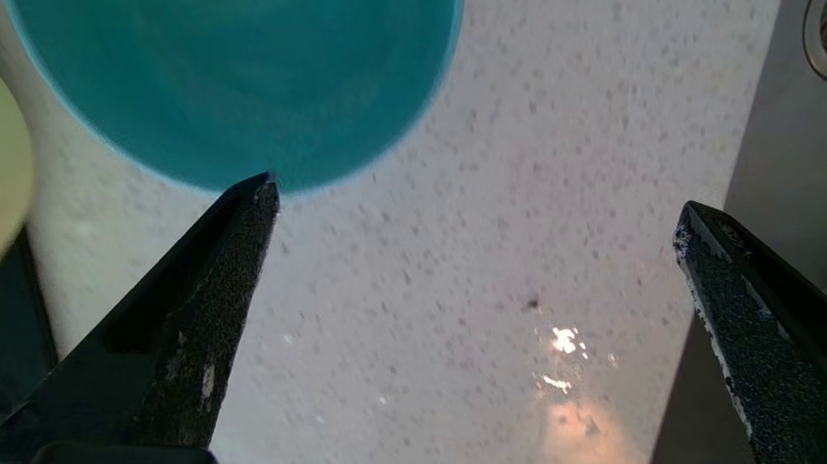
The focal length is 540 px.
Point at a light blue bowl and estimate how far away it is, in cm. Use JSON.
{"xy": [238, 38], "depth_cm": 18.6}
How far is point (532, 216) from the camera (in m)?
0.23
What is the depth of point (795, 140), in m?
0.47
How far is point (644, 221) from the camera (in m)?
0.24
